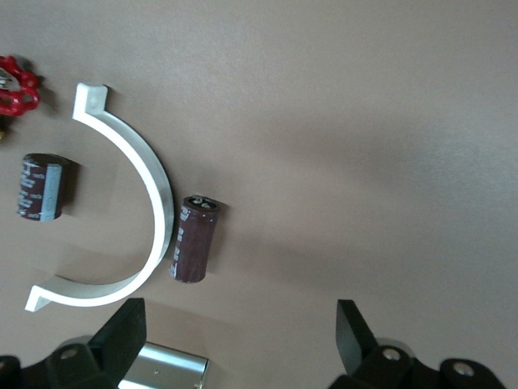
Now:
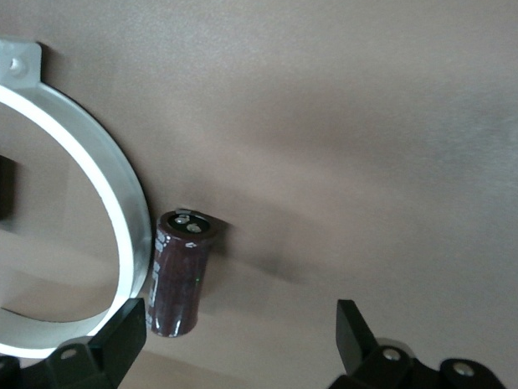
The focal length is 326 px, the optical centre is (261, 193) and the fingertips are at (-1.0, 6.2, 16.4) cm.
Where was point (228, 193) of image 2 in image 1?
[229, 184]
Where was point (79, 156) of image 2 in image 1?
[131, 158]
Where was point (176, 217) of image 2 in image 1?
[193, 200]
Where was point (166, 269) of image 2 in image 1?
[188, 232]
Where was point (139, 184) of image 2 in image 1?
[167, 178]
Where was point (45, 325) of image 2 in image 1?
[90, 286]
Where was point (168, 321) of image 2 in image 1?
[187, 270]
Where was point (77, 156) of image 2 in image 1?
[130, 157]
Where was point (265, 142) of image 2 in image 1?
[254, 150]
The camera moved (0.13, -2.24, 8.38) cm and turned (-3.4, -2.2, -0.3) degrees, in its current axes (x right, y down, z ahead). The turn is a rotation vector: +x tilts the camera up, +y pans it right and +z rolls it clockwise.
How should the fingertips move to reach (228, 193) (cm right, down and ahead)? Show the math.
Same point in image 1: (229, 184)
Lens distortion: small
With the camera's turn undone = (229, 184) rotated by (3.4, 2.2, 0.3) degrees = (242, 165)
Shift in y = 165 - 193 = -28 px
Pixels from centre = 165 - 193 = -28 px
Depth = (focal length · move down - pixels from centre · move ahead) / shift = (326 · (-2.24) - (-28) · 8.38) / (-28) = (-730.24 - (-234.64)) / (-28) = -495.6 / (-28) = 17.7 cm
Right of the camera = (x - centre x) · depth / focal length = (228 - 261) · 17.7 / 326 = -1.8 cm
Down from the camera = (y - centre y) · depth / focal length = (193 - 193) · 17.7 / 326 = 0.0 cm
From the fingertips = (right, down, depth) - fingertips = (-1.8, 0.0, 17.7) - (-1.0, 6.2, 16.4) = (-0.8, -6.2, 1.3) cm
Between the fingers? no
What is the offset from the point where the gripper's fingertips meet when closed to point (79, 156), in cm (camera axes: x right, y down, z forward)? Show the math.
Same point in image 1: (131, 158)
Lens distortion: small
With the camera's turn undone = (131, 158) rotated by (3.4, 2.2, 0.3) degrees = (145, 138)
Shift in x = 145 - 79 = 66 px
Pixels from centre = 145 - 261 = -116 px
Depth = (focal length · move right - pixels from centre · move ahead) / shift = (326 · 0.13 - (-116) · 8.38) / 66 = (42.38 - (-972.08)) / 66 = 1014.46 / 66 = 15.4 cm
Right of the camera ≈ -8.8 cm
Down from the camera ≈ -1.8 cm
From the fingertips = (right, down, depth) - fingertips = (-8.8, -1.8, 15.4) - (-1.0, 6.2, 16.4) = (-7.8, -8.0, -1.0) cm
Between the fingers? no
